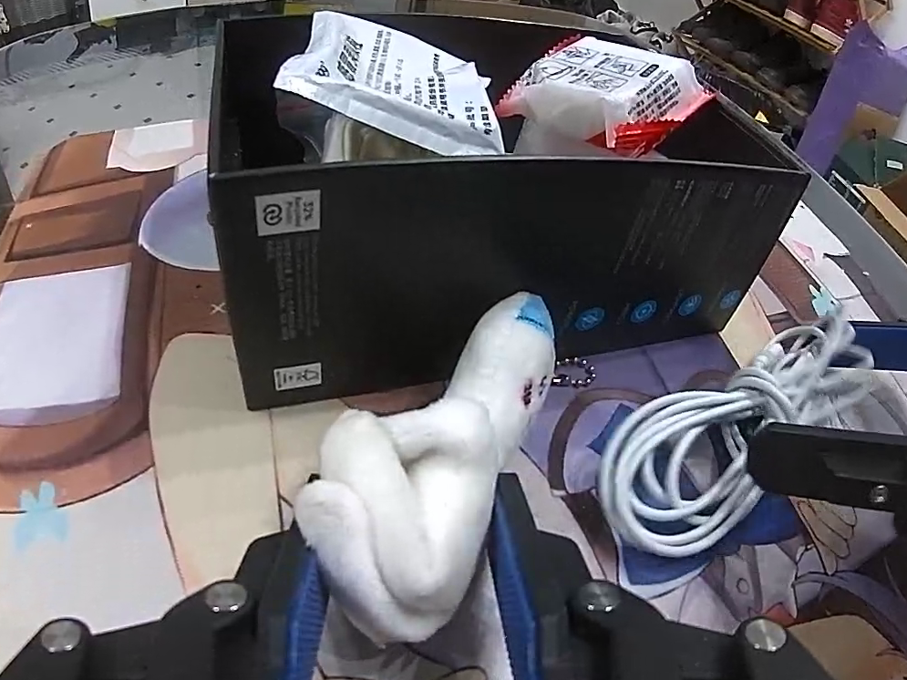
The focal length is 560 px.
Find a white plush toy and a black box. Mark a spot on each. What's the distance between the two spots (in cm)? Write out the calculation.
White plush toy: at (396, 519), depth ≈ 9.2 cm
Black box: at (360, 276), depth ≈ 12.3 cm
Offset across the image ≈ 4.6 cm
Depth offset = 12.3 - 9.2 = 3.1 cm
Distance = √(offset across the image² + depth offset²) = √(4.6² + 3.1²) = 5.5 cm
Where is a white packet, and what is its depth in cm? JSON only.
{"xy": [446, 90], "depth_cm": 14.8}
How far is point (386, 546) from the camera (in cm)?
9.0
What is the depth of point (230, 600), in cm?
7.5
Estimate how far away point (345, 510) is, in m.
0.091
